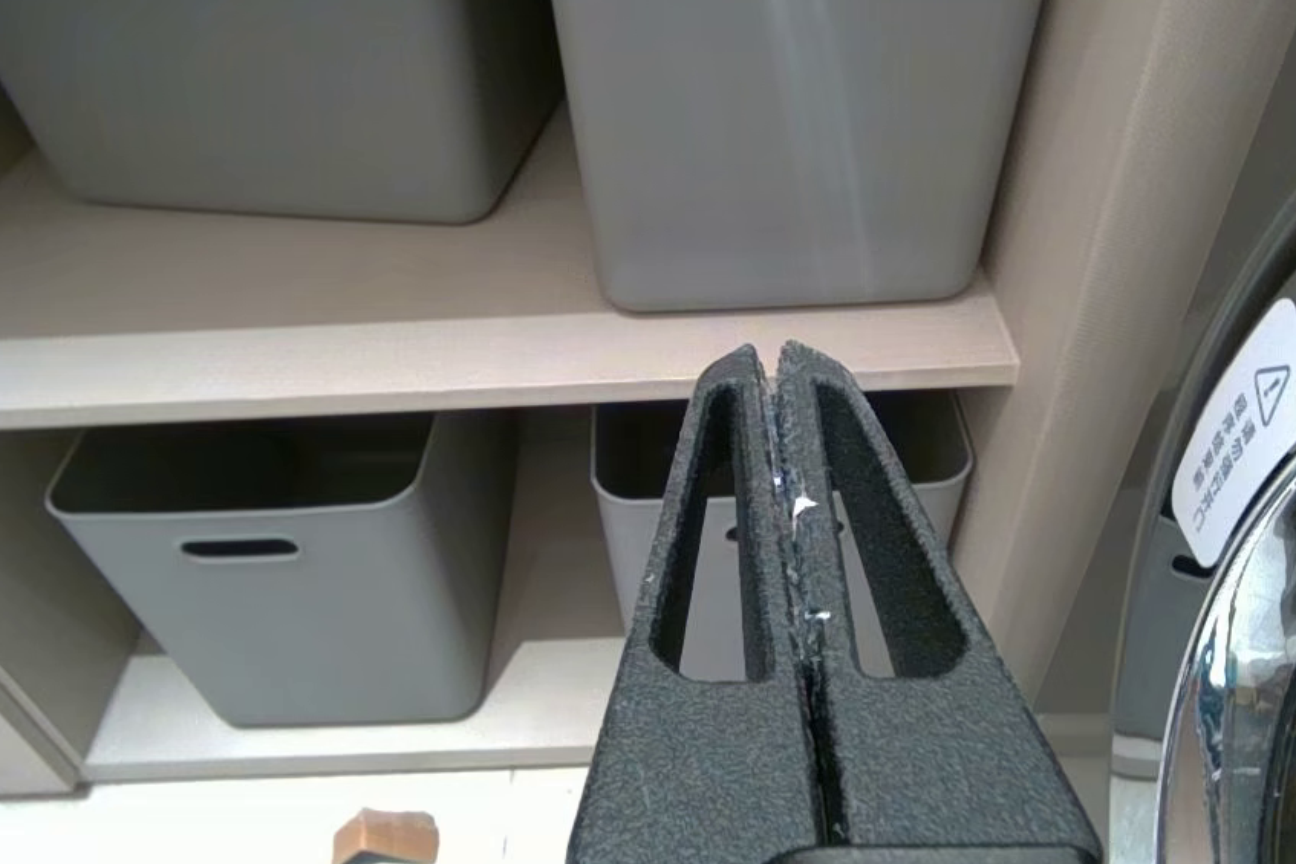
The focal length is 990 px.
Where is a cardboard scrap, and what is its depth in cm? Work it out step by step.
Position in the image: (383, 837)
Endpoints: (333, 843), (436, 833)
Span in pixels = sqrt((436 - 333)^2 + (843 - 833)^2) = 103 px
Real span ≈ 8.4 cm
Distance from the camera = focal length * real span / span in pixels = 990 * 8.4 / 103 = 80.7 cm
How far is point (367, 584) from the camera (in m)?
0.707
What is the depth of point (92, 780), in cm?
84.4
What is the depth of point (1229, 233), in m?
0.411
